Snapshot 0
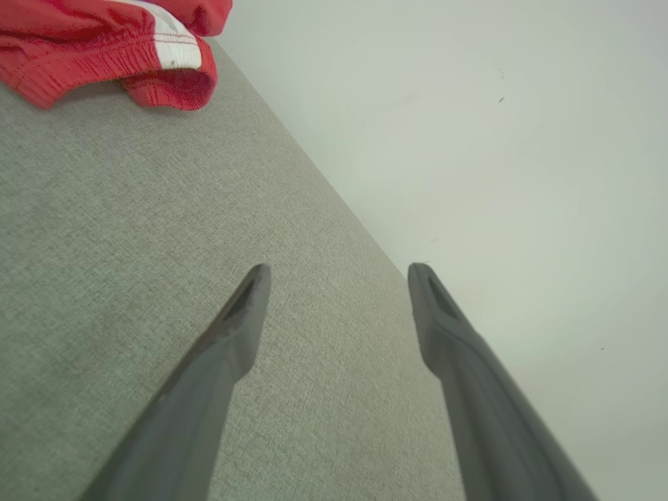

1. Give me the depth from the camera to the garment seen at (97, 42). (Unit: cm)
About 18.3 cm.
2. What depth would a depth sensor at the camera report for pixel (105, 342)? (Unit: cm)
About 14.5 cm.
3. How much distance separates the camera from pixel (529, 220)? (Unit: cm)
About 60.1 cm.
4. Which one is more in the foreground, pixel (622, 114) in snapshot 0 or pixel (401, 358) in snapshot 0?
Pixel (401, 358) in snapshot 0.
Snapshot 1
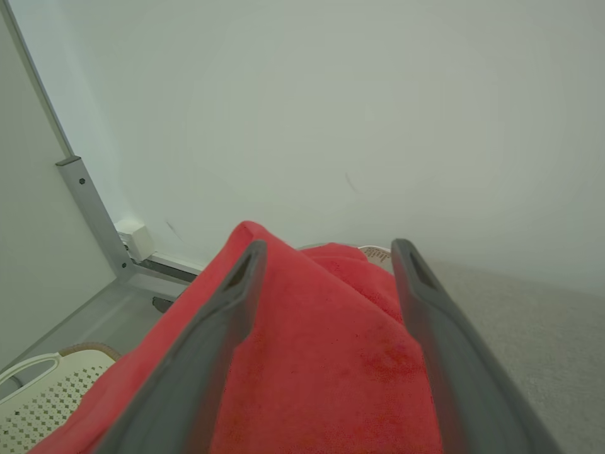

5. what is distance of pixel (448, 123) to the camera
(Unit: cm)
About 39.0 cm.
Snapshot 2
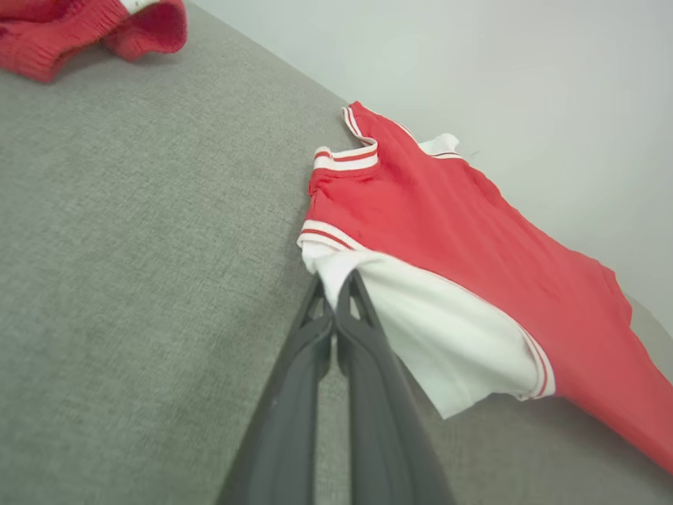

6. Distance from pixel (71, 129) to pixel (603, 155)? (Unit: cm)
About 75.1 cm.
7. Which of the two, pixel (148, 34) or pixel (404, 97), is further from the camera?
Pixel (404, 97).
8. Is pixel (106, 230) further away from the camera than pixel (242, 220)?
No.
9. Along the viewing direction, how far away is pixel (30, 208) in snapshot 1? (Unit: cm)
About 59.3 cm.
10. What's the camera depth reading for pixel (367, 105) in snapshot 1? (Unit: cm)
About 42.7 cm.
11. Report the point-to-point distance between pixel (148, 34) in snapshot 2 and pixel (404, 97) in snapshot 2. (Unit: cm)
About 43.9 cm.
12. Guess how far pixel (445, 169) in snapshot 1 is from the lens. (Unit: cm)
About 41.3 cm.
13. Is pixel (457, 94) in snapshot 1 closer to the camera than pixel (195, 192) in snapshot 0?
No.
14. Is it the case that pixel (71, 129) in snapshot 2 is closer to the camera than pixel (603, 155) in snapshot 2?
Yes.
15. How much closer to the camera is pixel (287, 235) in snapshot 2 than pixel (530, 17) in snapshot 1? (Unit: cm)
10.3 cm.
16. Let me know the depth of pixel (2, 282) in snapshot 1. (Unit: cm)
About 56.2 cm.
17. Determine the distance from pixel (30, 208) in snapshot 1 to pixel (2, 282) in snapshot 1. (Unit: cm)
About 14.2 cm.
